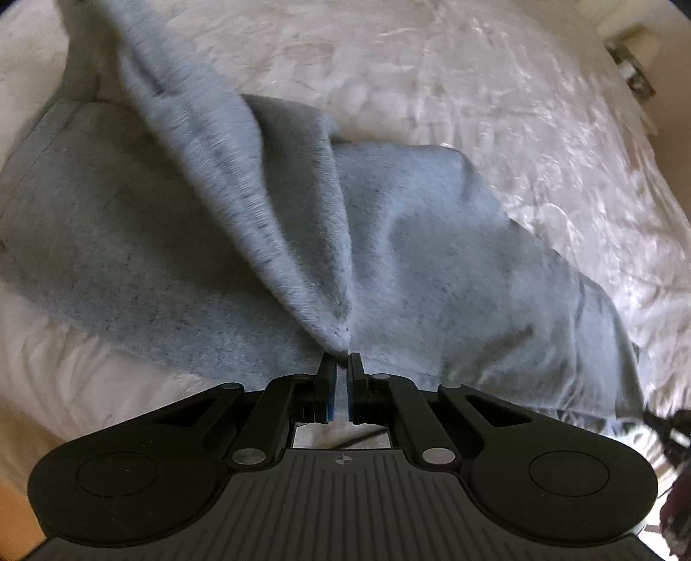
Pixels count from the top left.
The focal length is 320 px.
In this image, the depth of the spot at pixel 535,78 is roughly 39.9 centimeters.
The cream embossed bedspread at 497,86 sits 33.8 centimeters from the camera.
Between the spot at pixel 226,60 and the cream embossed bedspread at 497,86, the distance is 33.7 centimeters.
